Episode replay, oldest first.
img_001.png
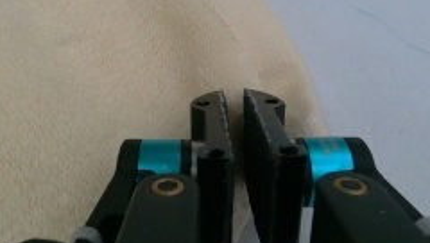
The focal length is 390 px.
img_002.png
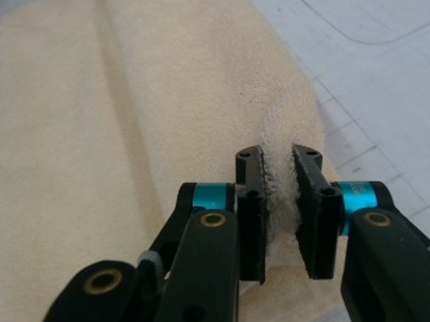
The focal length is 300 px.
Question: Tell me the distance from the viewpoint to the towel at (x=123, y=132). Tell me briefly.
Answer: Relative to the camera, the towel at (x=123, y=132) sits at a depth of 0.210 m.

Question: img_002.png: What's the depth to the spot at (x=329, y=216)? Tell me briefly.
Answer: The estimated depth of the spot at (x=329, y=216) from the camera is 0.076 m.

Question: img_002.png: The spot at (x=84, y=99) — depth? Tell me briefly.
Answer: The distance from the camera to the spot at (x=84, y=99) is 0.238 m.

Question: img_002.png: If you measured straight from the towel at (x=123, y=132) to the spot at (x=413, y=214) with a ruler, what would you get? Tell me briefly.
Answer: As the crow flies, the towel at (x=123, y=132) to the spot at (x=413, y=214) is 0.177 m.

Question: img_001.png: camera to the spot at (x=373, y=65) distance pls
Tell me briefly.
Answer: The z-distance from the camera to the spot at (x=373, y=65) is 0.122 m.

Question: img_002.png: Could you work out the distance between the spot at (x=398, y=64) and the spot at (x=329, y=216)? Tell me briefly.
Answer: The spot at (x=398, y=64) and the spot at (x=329, y=216) sit about 0.142 m from each other.

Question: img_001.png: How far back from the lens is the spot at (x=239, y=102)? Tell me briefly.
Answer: The distance from the camera to the spot at (x=239, y=102) is 0.100 m.

